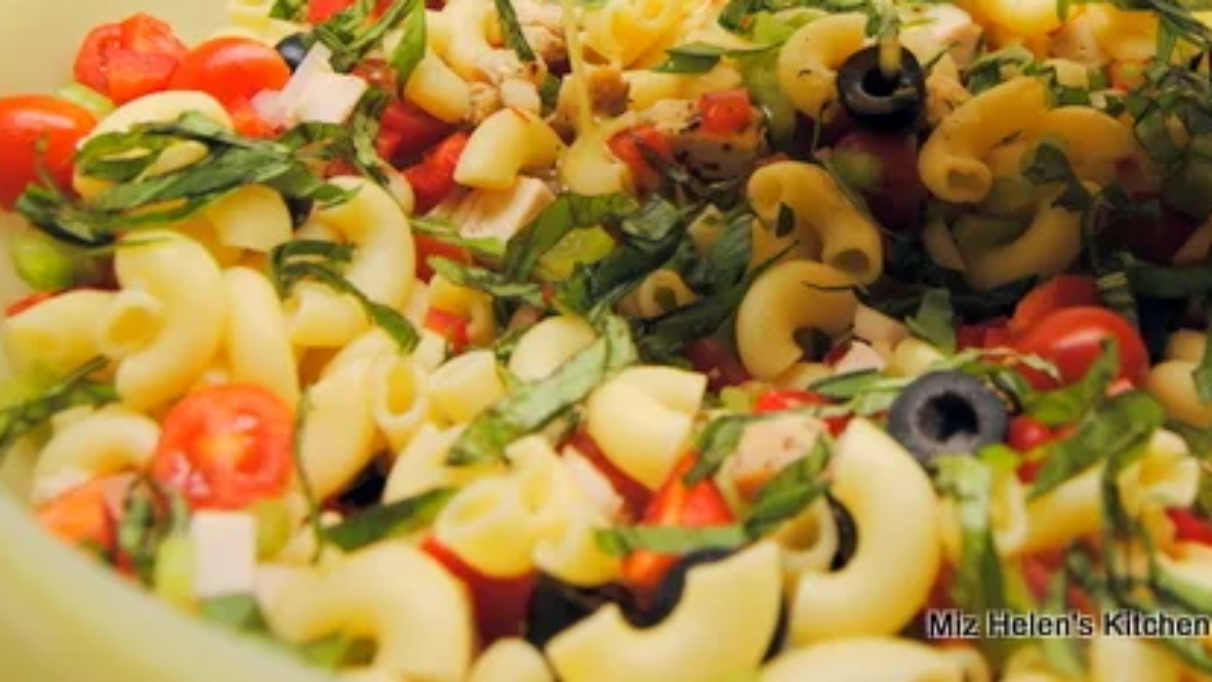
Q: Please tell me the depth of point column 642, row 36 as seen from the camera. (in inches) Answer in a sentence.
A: Point column 642, row 36 has a depth from the camera of 17.6 inches.
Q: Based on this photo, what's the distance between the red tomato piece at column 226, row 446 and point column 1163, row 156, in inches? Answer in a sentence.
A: The straight-line distance between the red tomato piece at column 226, row 446 and point column 1163, row 156 is 6.1 inches.
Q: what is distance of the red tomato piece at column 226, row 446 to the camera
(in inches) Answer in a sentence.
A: Relative to the camera, the red tomato piece at column 226, row 446 sits at a depth of 14.0 inches.
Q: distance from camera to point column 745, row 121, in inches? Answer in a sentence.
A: The z-distance from the camera to point column 745, row 121 is 16.8 inches.
